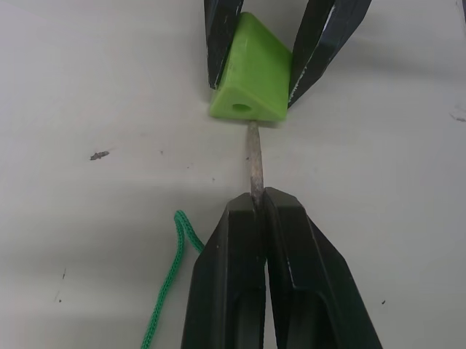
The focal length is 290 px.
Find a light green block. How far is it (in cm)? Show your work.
Position in the image: (251, 92)
Opposite edges: (245, 118), (273, 35)
Apparent size = √((273 − 245)² + (118 − 35)²) = 88 px
Actual size ≈ 3.2 cm
Distance from the camera = focal length × actual size ÷ apparent size = 290 × 3.2 ÷ 88 = 10.5 cm
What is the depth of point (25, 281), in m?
0.098
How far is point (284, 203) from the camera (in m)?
0.081
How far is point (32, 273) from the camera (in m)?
0.099
